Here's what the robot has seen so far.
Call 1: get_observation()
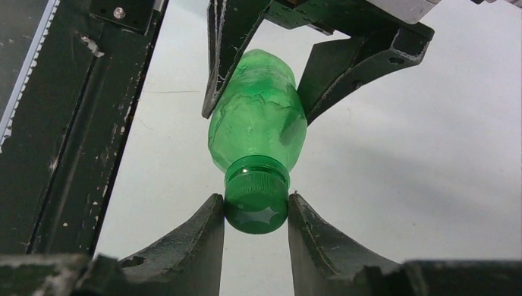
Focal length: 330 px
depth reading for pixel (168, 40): 45.3 cm
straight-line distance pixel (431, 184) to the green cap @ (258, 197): 50.5 cm
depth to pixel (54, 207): 36.5 cm
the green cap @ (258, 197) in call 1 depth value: 14.1 cm
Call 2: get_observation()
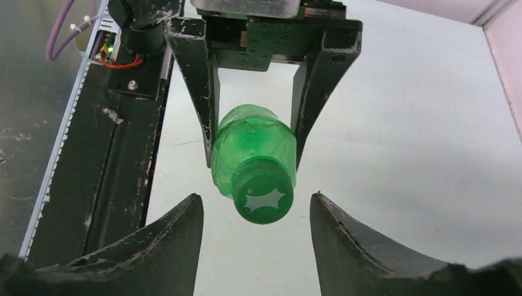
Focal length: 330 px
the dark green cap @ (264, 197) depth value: 16.2 cm
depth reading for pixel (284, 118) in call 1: 18.1 cm
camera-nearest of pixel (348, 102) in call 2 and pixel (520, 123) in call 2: Pixel (348, 102) in call 2
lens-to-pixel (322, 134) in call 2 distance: 55.8 cm
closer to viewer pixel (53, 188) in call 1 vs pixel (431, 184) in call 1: Pixel (53, 188) in call 1
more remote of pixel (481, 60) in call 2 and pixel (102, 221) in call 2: Pixel (481, 60) in call 2
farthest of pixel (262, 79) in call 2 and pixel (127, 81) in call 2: Pixel (262, 79) in call 2
